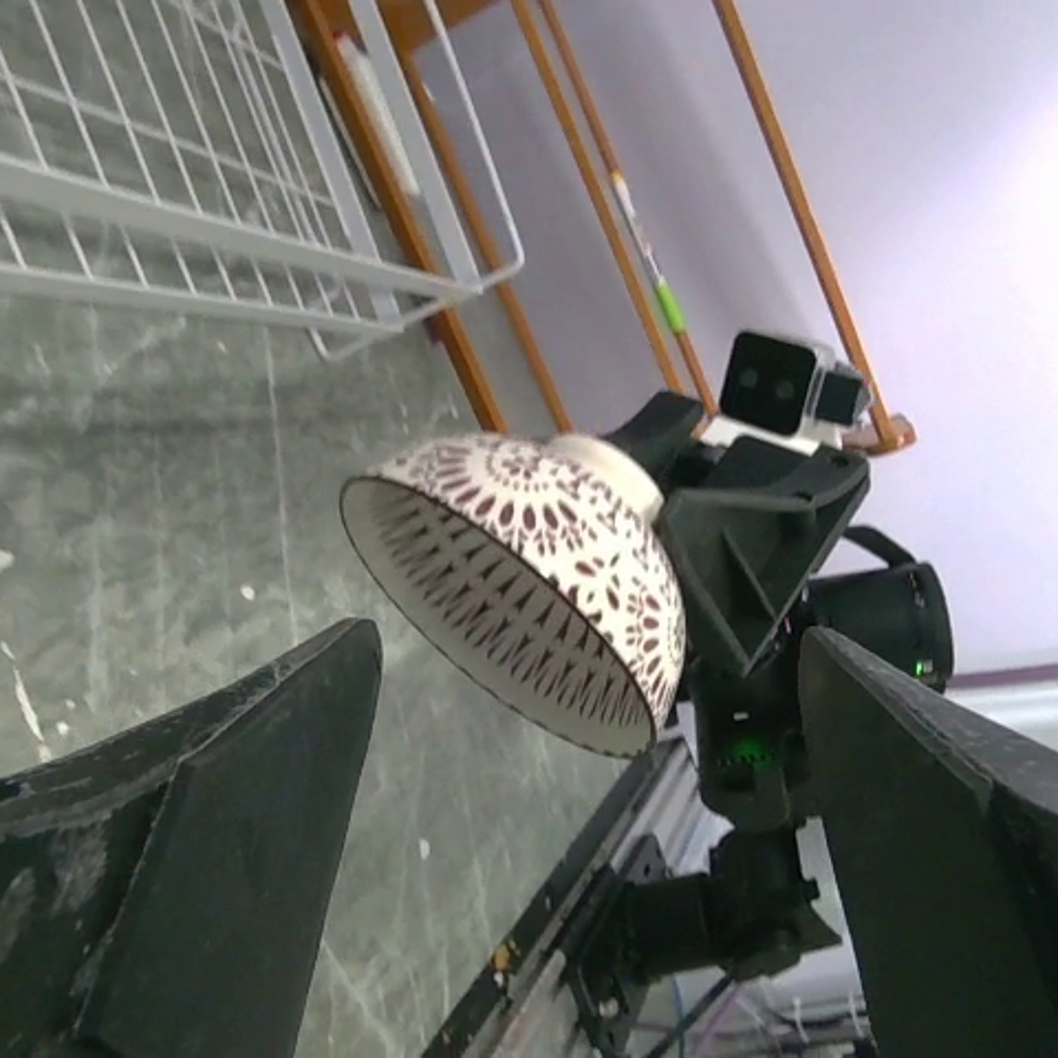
What width must the gripper clear to close on the patterned bowl? A rough figure will do. -> around 9 centimeters
Quick one: depth of the patterned bowl? A rough figure will do. -> around 20 centimeters
